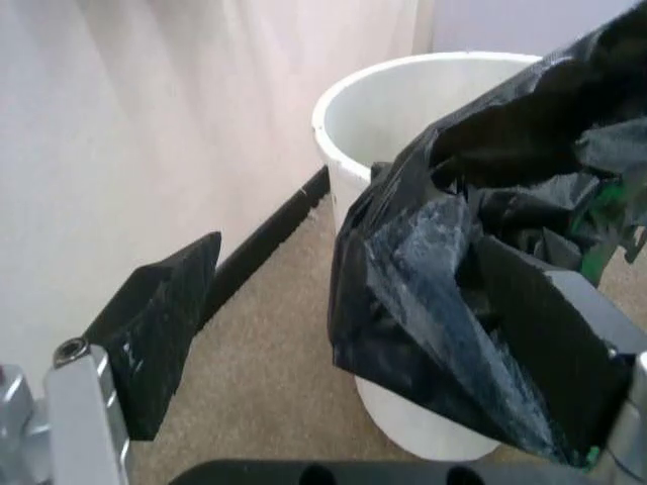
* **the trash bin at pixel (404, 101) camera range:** 39.9 cm
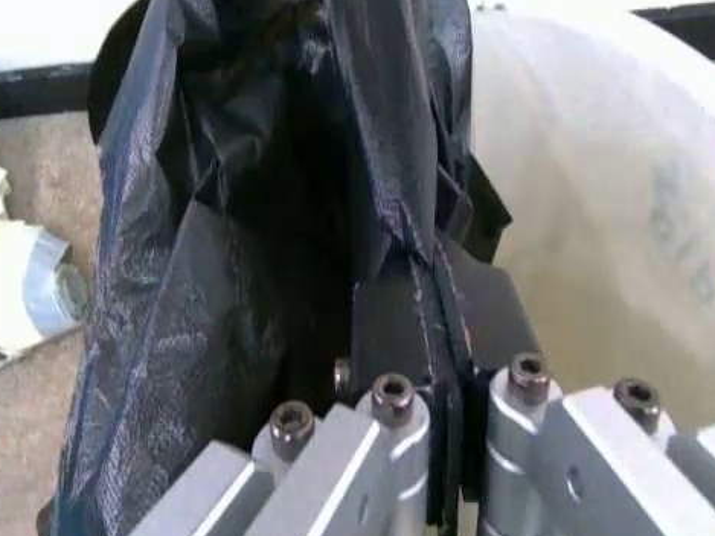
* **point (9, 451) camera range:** 45.8 cm
